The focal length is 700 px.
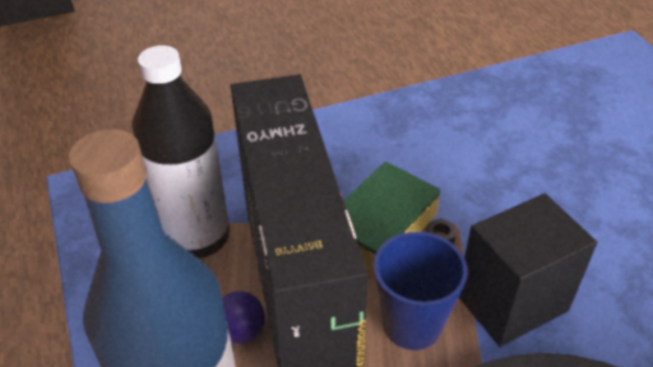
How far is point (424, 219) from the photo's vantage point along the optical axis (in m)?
0.656

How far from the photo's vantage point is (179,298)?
35.6 centimetres

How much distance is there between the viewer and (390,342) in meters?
0.582

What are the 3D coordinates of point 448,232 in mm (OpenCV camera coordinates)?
(115, 47, 660)

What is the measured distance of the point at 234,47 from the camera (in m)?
2.274

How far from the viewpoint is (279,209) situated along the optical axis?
0.478 meters

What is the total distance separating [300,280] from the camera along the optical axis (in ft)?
1.425

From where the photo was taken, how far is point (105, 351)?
0.362 meters

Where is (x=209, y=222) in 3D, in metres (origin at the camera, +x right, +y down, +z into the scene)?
(-0.104, 0.035, 0.620)

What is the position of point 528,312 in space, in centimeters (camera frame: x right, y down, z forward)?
(16.2, 10.4, 55.9)

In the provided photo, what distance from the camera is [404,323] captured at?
1.773 ft

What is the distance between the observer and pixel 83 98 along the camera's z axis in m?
2.090
